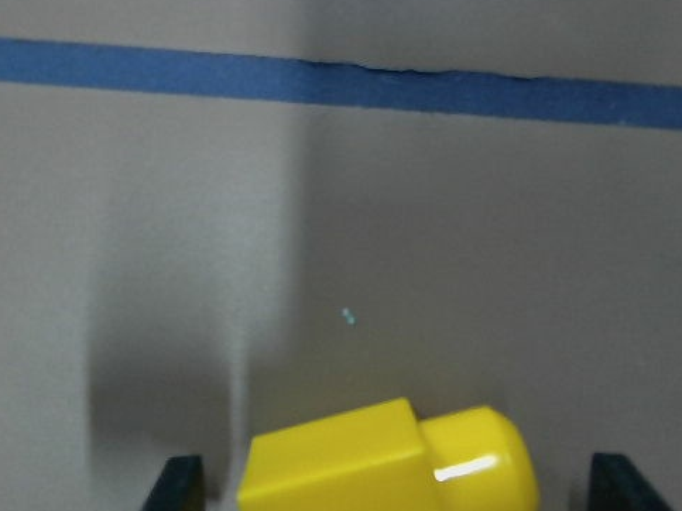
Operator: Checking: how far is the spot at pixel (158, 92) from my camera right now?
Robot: Somewhere near 6 inches.
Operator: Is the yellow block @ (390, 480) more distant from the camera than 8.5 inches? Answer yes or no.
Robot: No
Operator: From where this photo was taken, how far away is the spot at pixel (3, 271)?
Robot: The camera is 6 inches from the spot at pixel (3, 271).
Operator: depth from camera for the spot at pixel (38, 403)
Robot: That's 6 inches.
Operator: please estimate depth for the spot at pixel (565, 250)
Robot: Roughly 6 inches.
